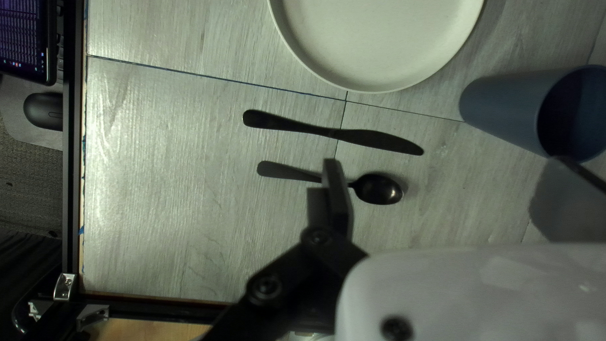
What's the range from the camera to the spot at 471,218? A rough figure will do. Reply in plain English.
It's 49 centimeters away.
Which is the closer of the two, the spoon or the spot at 17,205? Reply in plain English.
I'd say the spoon.
Point to a mouse.
43,109
dist the spot at 303,221 to the spot at 493,177? A rough figure will do. Reply in plain English.
I'd say 27 centimeters.
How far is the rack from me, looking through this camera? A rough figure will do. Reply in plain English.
There isn't a rack in this view.
what is distance of the screen to the camera
A rough figure will do. Reply in plain English.
Depth: 36 centimeters.
